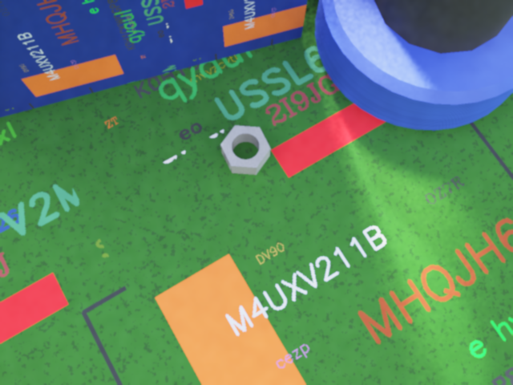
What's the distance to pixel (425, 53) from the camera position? The camera is separated from pixel (425, 53) by 9.0 inches.
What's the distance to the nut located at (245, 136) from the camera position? The camera is separated from the nut located at (245, 136) by 9.7 inches.
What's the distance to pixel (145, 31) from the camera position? The camera is separated from pixel (145, 31) by 8.9 inches.
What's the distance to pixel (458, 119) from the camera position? The camera is separated from pixel (458, 119) by 9.6 inches.
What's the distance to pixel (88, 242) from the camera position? The camera is separated from pixel (88, 242) by 9.4 inches.
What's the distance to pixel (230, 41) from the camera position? The camera is separated from pixel (230, 41) by 9.9 inches.
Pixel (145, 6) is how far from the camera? Pixel (145, 6) lies at roughly 8.3 inches from the camera.
